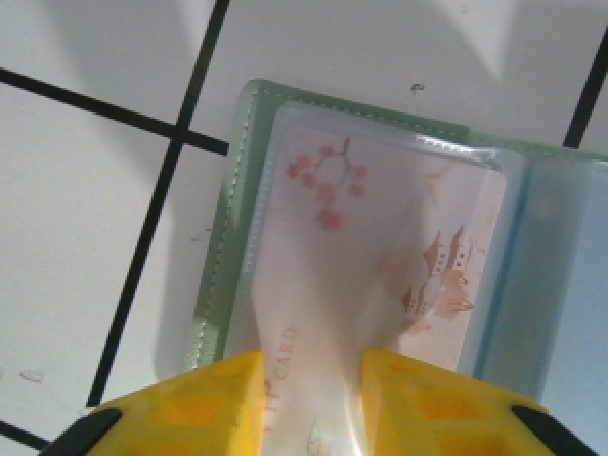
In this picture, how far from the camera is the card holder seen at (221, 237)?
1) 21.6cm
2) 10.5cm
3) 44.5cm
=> 2
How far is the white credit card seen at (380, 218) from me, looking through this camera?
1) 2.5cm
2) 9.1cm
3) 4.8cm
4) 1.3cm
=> 2
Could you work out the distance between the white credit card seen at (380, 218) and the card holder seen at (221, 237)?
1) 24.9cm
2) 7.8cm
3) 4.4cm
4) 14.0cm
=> 3
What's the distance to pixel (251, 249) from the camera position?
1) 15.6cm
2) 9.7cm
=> 2
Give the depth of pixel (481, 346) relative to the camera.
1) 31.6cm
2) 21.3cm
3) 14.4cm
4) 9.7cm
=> 4
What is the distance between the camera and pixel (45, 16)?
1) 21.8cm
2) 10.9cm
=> 2
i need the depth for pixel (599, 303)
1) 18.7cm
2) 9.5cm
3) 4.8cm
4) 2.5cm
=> 2
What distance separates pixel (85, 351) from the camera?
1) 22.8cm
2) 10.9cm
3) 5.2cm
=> 2
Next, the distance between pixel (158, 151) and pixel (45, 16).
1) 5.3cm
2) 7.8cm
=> 1
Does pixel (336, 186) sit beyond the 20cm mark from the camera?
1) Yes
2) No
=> 2
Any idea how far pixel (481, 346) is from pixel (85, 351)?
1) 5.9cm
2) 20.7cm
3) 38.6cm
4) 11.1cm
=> 4
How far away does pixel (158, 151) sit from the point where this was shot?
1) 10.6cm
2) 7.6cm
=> 1
